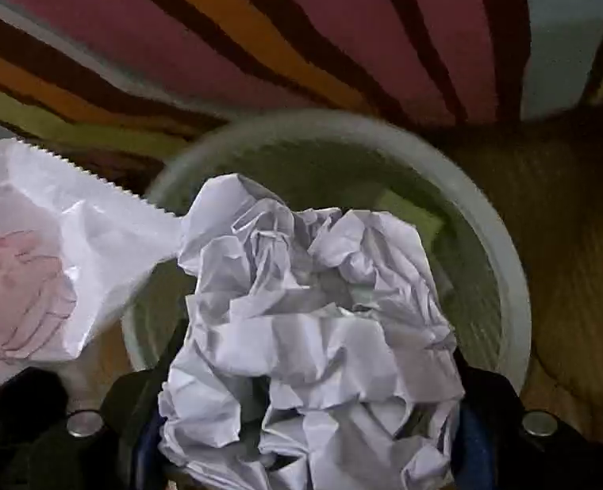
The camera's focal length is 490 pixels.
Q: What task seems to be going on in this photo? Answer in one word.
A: Tidying
Q: Does the spot at (241, 65) or the crumpled white paper ball at (312, 369) sit farther from the camera?
A: spot at (241, 65)
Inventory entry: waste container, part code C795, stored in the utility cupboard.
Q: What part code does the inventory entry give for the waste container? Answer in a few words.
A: C795
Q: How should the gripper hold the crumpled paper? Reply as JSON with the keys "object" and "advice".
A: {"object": "crumpled paper", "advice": "Grip it lightly from both sides so it neither slips nor tears."}
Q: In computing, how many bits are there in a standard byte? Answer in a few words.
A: Eight bits
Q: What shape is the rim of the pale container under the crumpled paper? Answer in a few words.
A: Round, like a circle
